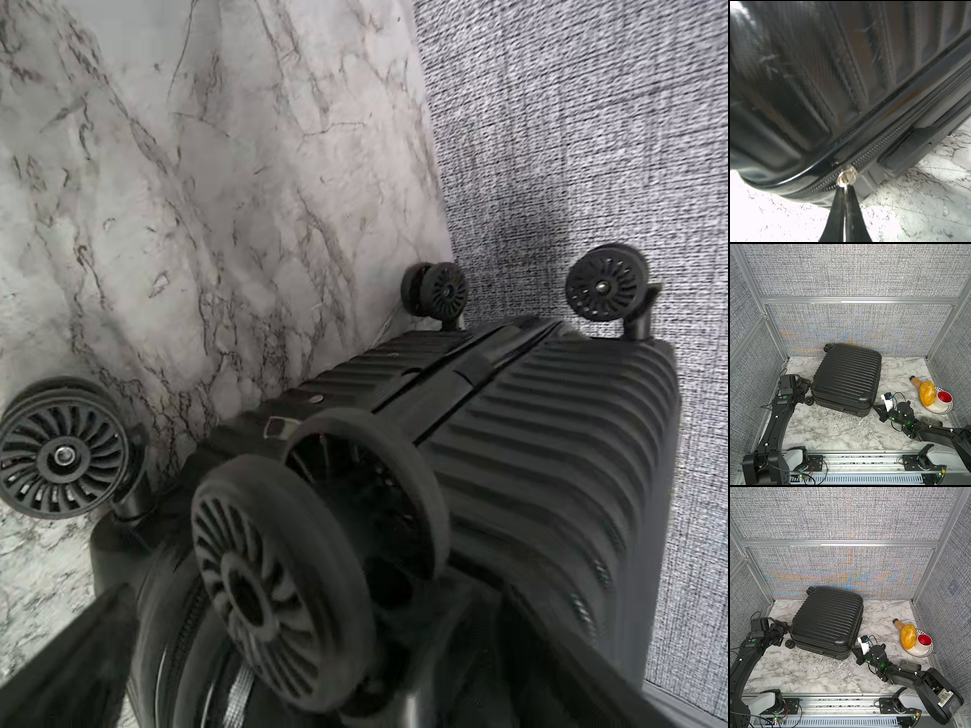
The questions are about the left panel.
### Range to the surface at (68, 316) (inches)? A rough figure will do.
7 in

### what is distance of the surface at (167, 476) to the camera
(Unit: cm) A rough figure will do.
24 cm

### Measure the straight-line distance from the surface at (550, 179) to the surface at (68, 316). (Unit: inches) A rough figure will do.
18 in

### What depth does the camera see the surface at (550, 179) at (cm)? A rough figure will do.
45 cm

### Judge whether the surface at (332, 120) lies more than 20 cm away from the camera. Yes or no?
yes

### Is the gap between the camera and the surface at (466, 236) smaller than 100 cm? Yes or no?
yes

